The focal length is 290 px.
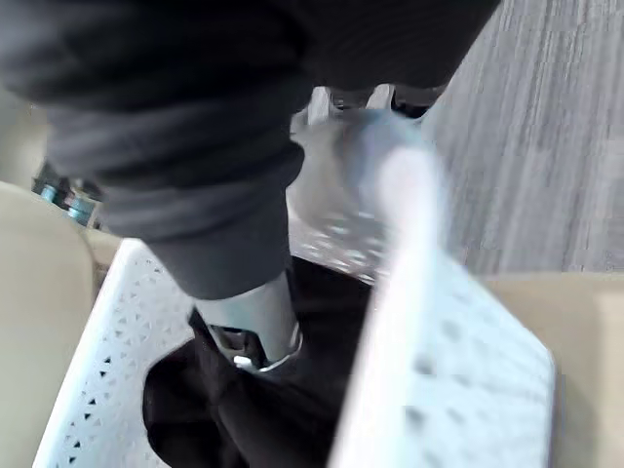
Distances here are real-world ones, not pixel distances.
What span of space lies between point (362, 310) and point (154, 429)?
0.10 metres

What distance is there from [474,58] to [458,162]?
1.027 feet

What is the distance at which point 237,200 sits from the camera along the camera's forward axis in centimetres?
5.3

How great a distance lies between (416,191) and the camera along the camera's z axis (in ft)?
0.28

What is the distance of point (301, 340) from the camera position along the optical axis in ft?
0.33

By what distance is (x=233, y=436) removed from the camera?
0.10m

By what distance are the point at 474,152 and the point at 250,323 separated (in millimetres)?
761

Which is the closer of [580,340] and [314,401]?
[314,401]

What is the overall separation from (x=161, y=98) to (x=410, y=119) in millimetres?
106

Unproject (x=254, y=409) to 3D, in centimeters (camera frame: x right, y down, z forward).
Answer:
(-1.7, 5.6, 10.0)

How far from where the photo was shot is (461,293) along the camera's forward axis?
83 mm

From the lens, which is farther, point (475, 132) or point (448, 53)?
point (475, 132)

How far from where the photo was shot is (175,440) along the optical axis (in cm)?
12.4

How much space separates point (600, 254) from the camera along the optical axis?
0.45m

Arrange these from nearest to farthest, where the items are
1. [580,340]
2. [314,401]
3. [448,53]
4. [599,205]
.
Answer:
[448,53] → [314,401] → [580,340] → [599,205]

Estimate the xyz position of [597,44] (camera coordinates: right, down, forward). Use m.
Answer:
(0.566, -0.389, 0.545)

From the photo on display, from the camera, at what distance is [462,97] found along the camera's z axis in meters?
0.75

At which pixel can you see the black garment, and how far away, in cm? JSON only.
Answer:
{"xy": [244, 409], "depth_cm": 10.0}
